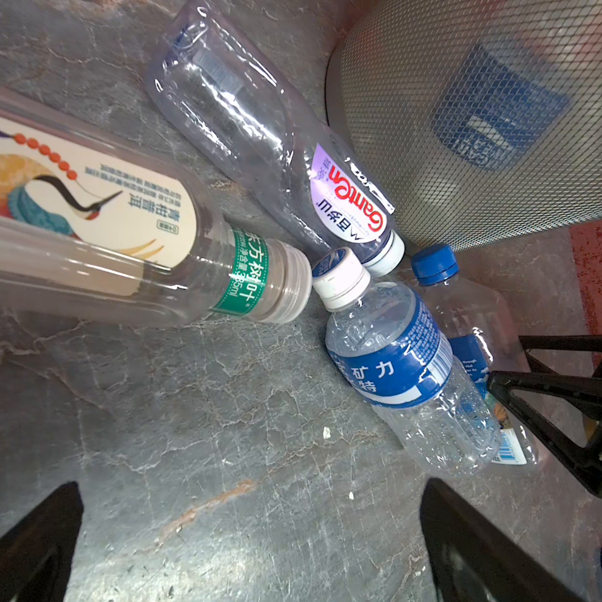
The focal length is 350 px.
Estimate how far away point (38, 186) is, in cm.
9.9
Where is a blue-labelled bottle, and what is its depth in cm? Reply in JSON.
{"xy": [389, 347], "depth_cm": 19.5}
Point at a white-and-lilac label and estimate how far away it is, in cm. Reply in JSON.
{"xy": [351, 213], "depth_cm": 19.7}
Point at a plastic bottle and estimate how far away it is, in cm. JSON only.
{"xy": [219, 90], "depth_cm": 16.5}
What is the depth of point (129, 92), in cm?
18.7
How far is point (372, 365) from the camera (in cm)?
20.0
